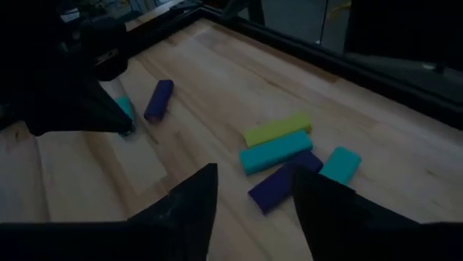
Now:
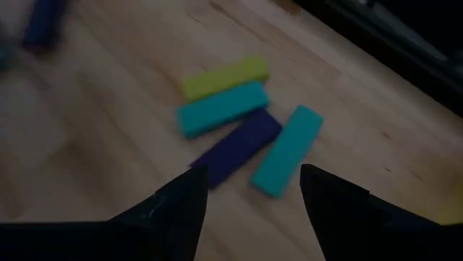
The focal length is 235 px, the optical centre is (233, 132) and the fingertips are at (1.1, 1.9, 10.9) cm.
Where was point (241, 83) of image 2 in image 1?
[290, 132]
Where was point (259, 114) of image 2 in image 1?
[303, 154]
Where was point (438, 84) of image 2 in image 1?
out of view
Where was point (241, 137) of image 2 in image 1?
[289, 171]
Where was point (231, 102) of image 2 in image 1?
[282, 146]
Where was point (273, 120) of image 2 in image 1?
[316, 159]
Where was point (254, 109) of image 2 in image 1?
[300, 151]
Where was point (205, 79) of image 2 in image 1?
[261, 130]
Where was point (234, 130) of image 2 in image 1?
[282, 166]
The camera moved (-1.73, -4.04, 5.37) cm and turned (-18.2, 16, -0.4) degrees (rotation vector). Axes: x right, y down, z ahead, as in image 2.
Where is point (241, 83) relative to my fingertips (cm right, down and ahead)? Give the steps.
In image 1: (290, 132)
Lens distortion: small
With the camera's turn undone = (290, 132) rotated by (18.2, -16, 0.4) degrees = (224, 56)
Disparity in y = 56 − 83 = -27 px
Pixels from centre = 56 − 132 = -76 px
Depth = (focal length × move down − pixels from centre × move ahead) ÷ disparity = (235 × (-4.04) − (-76) × 5.37) ÷ (-27) = (-949.4 − (-408.12)) ÷ (-27) = -541.28 ÷ (-27) = 20.0 cm
Right of the camera = (x − centre x) × depth ÷ focal length = (241 − 233) × 20.0 ÷ 235 = 0.7 cm
Down from the camera = (y − centre y) × depth ÷ focal length = (83 − 132) × 20.0 ÷ 235 = -4.2 cm
From the fingertips = (right, down, depth) − fingertips = (0.7, -4.2, 20.0) − (1.1, 1.9, 10.9) = (-0.4, -6.1, 9.1) cm
Is that point where the fingertips would close? no
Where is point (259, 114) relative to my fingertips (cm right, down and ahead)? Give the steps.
In image 1: (303, 154)
Lens distortion: small
With the camera's turn undone = (303, 154) rotated by (18.2, -16, 0.4) degrees = (236, 79)
Disparity in y = 79 − 114 = -35 px
Pixels from centre = 79 − 132 = -53 px
Depth = (focal length × move down − pixels from centre × move ahead) ÷ disparity = (235 × (-4.04) − (-53) × 5.37) ÷ (-35) = (-949.4 − (-284.61)) ÷ (-35) = -664.79 ÷ (-35) = 19.0 cm
Right of the camera = (x − centre x) × depth ÷ focal length = (259 − 233) × 19.0 ÷ 235 = 2.1 cm
Down from the camera = (y − centre y) × depth ÷ focal length = (114 − 132) × 19.0 ÷ 235 = -1.5 cm
From the fingertips = (right, down, depth) − fingertips = (2.1, -1.5, 19.0) − (1.1, 1.9, 10.9) = (1.0, -3.4, 8.1) cm
Is that point where the fingertips would close? no
